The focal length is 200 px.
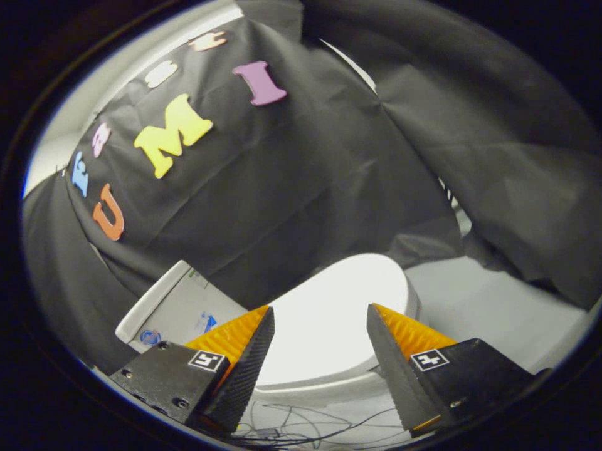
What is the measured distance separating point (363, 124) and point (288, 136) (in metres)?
0.34

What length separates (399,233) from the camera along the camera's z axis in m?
0.98

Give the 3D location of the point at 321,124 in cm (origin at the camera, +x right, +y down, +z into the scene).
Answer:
(7.9, -52.8, 81.3)

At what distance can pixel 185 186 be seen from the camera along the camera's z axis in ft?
2.85

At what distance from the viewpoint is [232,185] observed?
902mm

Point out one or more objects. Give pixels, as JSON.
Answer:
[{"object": "closed lid", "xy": [334, 312]}]

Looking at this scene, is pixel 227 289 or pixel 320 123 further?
pixel 227 289

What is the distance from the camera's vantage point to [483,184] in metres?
0.43

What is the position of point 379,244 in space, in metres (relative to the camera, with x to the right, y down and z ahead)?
(0.425, 0.120, 1.046)

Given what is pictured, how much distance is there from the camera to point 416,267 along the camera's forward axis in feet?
2.89

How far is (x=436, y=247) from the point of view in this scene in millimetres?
820

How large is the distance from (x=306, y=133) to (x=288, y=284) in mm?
941

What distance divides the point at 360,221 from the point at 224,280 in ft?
2.84

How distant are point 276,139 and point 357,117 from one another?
0.38m

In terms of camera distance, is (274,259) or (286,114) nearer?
(286,114)

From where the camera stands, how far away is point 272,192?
3.088 ft

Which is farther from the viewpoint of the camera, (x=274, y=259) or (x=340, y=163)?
(x=274, y=259)

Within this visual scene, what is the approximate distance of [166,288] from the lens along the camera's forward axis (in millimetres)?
416
